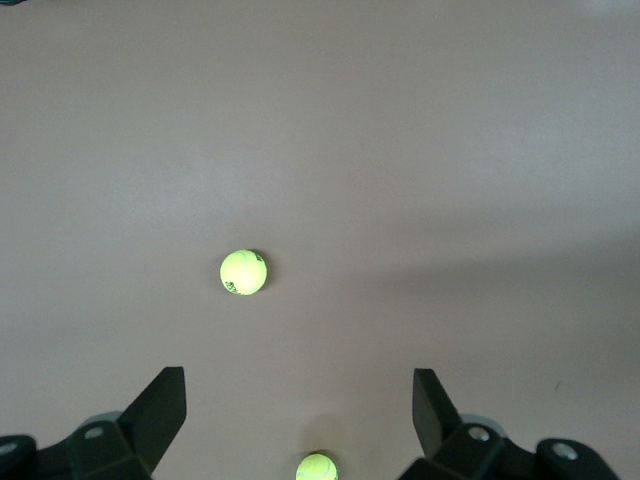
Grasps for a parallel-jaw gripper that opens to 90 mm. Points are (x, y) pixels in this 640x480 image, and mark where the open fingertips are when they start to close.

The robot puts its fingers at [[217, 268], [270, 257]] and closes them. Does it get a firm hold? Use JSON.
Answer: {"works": true}

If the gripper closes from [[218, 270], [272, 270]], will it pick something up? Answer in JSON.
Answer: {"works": true}

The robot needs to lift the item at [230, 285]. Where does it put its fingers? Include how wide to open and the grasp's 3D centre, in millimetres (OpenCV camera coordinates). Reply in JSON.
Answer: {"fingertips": [[226, 249], [264, 292]], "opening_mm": 89, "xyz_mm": [-120, 42, 604]}

